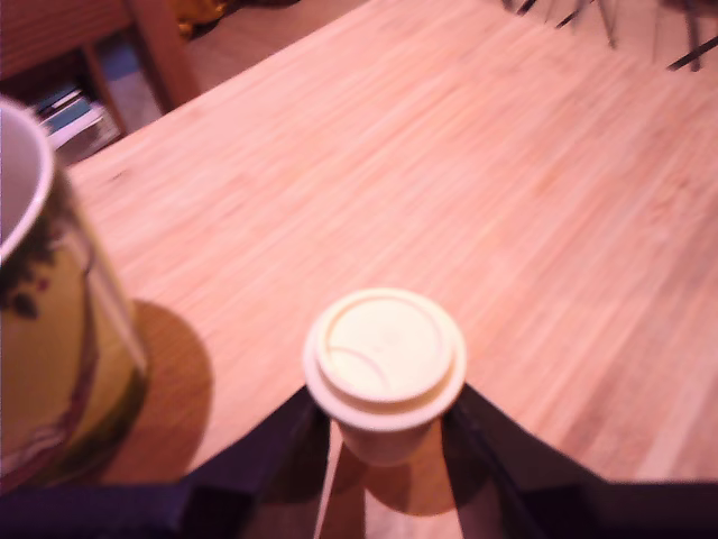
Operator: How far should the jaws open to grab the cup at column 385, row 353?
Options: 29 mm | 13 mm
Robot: 29 mm
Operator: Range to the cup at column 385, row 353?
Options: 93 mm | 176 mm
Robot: 93 mm
